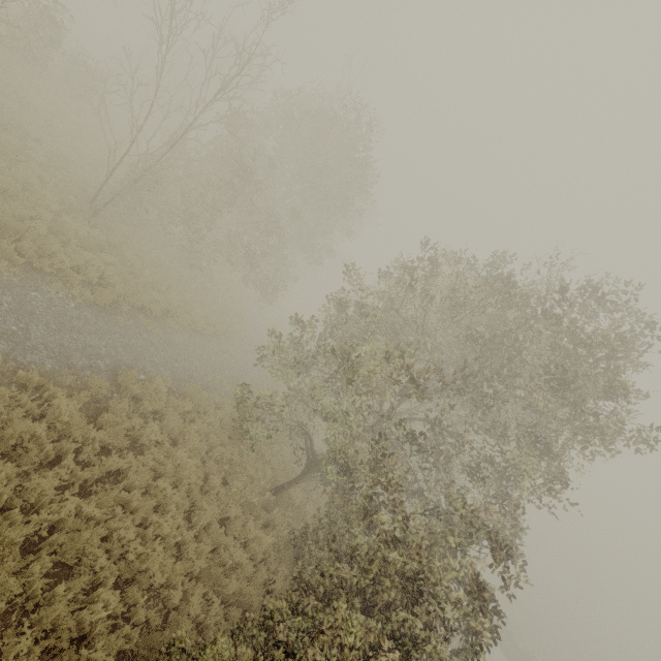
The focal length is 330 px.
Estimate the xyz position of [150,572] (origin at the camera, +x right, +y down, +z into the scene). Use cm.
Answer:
(-363, 488, 666)

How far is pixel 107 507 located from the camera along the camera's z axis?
6.86m

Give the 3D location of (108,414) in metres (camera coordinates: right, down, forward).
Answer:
(-5.49, 2.09, 8.20)

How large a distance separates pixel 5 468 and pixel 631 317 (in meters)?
13.5

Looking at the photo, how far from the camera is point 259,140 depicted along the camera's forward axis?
1819cm

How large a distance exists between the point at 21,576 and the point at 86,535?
91 centimetres

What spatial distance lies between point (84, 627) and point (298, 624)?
349 cm

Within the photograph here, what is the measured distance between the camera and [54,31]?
16.6 metres

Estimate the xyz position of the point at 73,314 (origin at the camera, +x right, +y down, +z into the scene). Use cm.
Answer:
(-757, -47, 974)

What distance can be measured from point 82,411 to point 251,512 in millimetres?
5956

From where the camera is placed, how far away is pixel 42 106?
52.1ft

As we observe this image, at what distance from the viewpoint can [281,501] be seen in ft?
41.8

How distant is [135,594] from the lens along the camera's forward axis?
6.32 m

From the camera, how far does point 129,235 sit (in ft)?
51.1

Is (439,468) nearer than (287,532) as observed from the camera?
Yes

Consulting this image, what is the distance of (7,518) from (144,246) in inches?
523

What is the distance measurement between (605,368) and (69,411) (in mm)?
12508

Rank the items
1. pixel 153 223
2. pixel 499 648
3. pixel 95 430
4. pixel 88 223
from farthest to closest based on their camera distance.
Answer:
1. pixel 499 648
2. pixel 153 223
3. pixel 88 223
4. pixel 95 430

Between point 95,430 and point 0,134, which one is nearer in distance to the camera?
point 95,430

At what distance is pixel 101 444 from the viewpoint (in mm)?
7824

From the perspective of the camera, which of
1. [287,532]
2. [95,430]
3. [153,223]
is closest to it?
[95,430]

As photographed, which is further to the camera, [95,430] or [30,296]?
[30,296]

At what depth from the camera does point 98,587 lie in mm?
6055
